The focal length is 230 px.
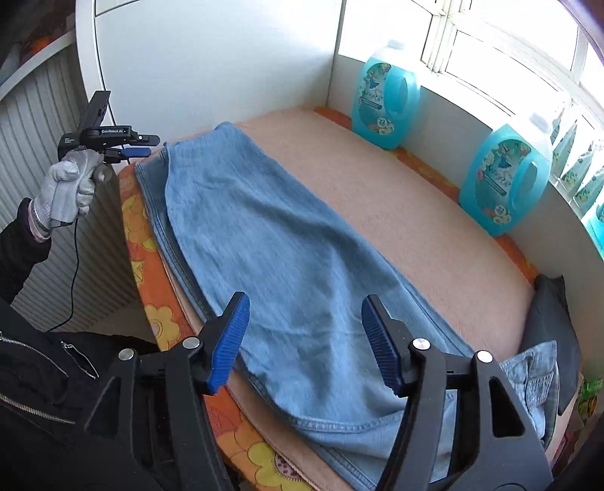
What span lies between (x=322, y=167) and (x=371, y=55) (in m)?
0.313

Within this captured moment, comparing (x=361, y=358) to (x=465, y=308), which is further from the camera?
(x=465, y=308)

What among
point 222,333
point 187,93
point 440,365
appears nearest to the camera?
point 440,365

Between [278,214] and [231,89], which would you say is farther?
[231,89]

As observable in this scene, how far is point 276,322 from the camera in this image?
25.1cm

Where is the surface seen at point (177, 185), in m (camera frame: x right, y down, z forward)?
(-0.222, -0.098, 0.361)

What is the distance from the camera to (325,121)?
58.0 centimetres

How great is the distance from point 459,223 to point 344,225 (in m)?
0.256

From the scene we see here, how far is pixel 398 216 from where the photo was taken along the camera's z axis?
377 millimetres

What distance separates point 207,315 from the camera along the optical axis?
238 mm

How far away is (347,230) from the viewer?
0.324 m

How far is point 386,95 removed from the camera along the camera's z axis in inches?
16.74

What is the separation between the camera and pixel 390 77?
39.0cm

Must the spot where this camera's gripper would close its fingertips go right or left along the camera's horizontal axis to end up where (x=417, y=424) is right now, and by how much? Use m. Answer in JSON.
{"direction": "right", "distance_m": 0.028}

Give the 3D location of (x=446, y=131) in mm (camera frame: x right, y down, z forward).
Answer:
(330, -251, 416)

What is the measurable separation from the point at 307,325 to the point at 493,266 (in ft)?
1.203

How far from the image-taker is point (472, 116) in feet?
1.127

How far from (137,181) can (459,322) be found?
2.016 ft

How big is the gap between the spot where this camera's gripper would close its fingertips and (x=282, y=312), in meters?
0.141

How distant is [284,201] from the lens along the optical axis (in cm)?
36.7

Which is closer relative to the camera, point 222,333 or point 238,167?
point 222,333

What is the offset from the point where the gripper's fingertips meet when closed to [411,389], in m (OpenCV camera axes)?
(0.034, 0.012, -0.070)

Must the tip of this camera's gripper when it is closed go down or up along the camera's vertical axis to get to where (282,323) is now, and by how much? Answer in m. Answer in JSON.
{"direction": "down", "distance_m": 0.057}

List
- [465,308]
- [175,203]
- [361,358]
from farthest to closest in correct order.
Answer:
1. [175,203]
2. [465,308]
3. [361,358]

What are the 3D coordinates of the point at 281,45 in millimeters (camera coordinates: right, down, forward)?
(-55, -487, 427)

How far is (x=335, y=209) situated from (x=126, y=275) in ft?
3.006

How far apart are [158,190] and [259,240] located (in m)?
0.219
